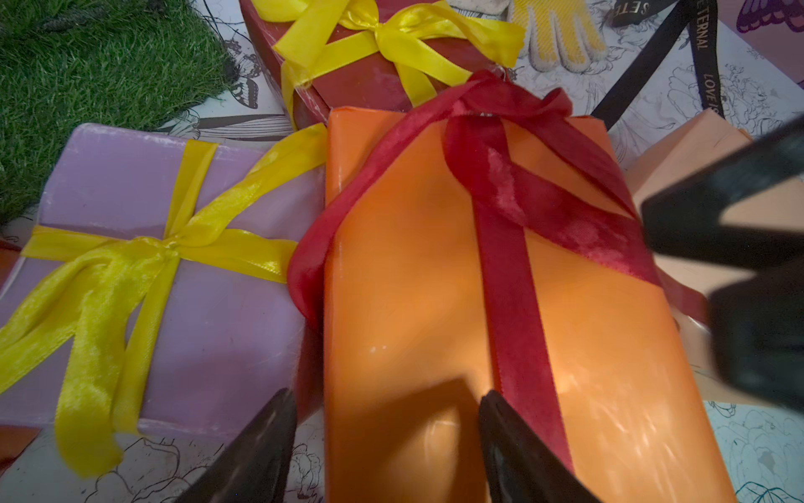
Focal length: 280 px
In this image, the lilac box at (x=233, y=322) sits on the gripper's left.
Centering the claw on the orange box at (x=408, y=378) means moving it 0.006 meters right and 0.011 meters up.
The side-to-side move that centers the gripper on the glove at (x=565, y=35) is 0.203 meters right.
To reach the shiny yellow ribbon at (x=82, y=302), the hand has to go left.
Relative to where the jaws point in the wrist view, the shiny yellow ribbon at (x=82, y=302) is 0.020 meters up.
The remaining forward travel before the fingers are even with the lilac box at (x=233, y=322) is 0.033 meters.
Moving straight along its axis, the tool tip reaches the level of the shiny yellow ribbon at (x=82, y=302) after 0.027 meters.
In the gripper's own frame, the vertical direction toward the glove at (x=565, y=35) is up.
